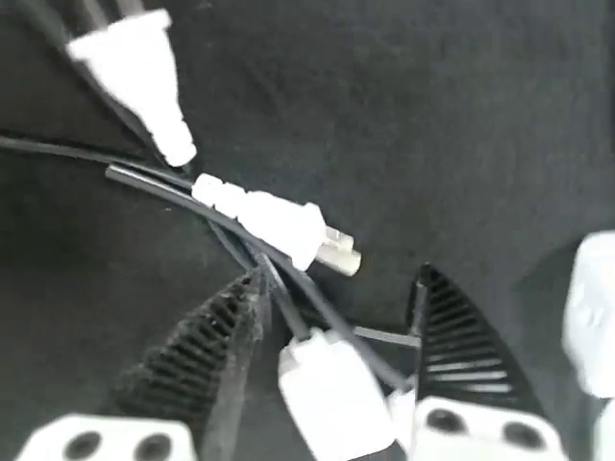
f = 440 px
Checking the two-prong plug @ (274, 221) against the surface at (55, 375), the one with less depth is the two-prong plug @ (274, 221).
The white plug @ (327, 394) sits 0.160 m from the camera.
The distance from the camera to the surface at (453, 119) is 0.142 m.
The depth at the surface at (152, 68) is 0.122 m.
